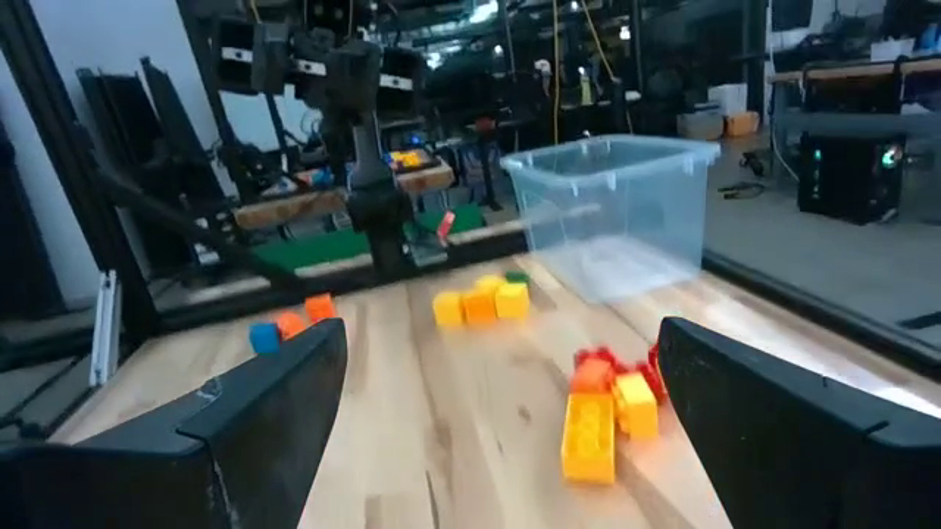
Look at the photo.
Question: With respect to the picture, does the yellow cube at pixel (510, 299) head down or up to reach the yellow block at pixel (635, 401)?
Answer: down

Question: If someone dragged the yellow cube at pixel (510, 299) to the yellow block at pixel (635, 401), would that drag bring the object closer to the camera or farther from it?
Answer: closer

Question: Hey, can you tell me whether the gripper is to the left of the yellow block at pixel (635, 401)? Write 1 for yes and 0 for no.
Answer: 1

